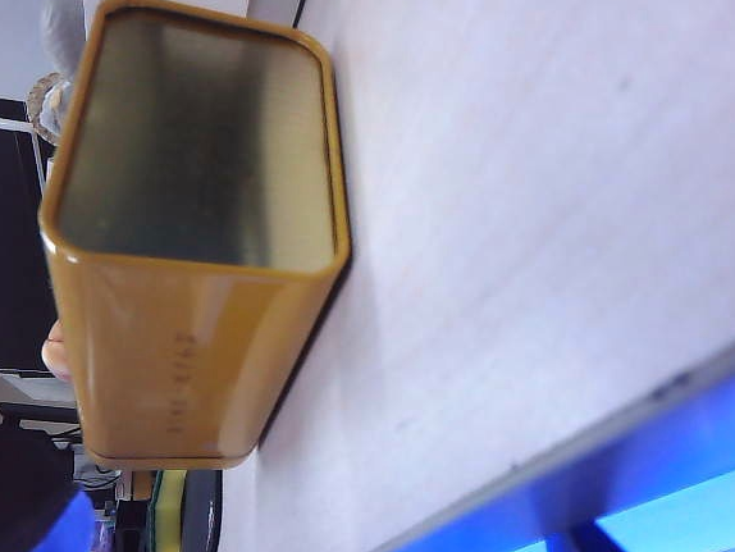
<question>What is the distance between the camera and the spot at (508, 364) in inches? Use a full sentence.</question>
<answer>The spot at (508, 364) has a depth from the camera of 2.6 inches.</answer>
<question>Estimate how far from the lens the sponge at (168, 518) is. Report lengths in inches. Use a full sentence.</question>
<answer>The picture puts the sponge at (168, 518) at a depth of 25.3 inches.</answer>
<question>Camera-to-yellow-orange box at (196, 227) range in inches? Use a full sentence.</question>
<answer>Relative to the camera, the yellow-orange box at (196, 227) sits at a depth of 4.6 inches.</answer>
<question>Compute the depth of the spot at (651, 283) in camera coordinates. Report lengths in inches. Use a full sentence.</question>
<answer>From where the picture was taken, the spot at (651, 283) is about 1.8 inches away.</answer>
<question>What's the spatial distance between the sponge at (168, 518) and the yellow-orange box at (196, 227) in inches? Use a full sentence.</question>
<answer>Measured point to point, the sponge at (168, 518) and the yellow-orange box at (196, 227) are 24.4 inches apart.</answer>
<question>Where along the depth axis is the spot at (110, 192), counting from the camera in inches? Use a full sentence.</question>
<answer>The camera sees the spot at (110, 192) at a depth of 4.5 inches.</answer>
